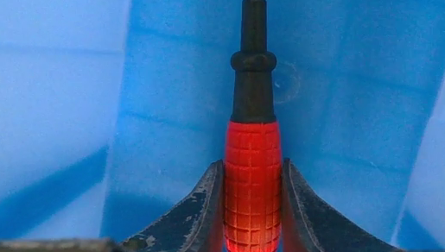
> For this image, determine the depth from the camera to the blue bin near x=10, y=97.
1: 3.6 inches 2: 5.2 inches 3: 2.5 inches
1
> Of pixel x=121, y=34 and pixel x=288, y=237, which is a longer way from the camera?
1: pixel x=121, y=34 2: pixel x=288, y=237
1
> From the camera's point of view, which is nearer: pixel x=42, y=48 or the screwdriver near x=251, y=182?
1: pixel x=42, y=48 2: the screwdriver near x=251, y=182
1
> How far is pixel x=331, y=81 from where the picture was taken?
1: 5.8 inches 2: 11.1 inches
1
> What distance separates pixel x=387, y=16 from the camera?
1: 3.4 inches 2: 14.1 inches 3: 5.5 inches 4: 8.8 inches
3
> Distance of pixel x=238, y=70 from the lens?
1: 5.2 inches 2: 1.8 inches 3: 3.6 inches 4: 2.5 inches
1
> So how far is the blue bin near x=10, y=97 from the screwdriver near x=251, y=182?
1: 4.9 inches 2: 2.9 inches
2
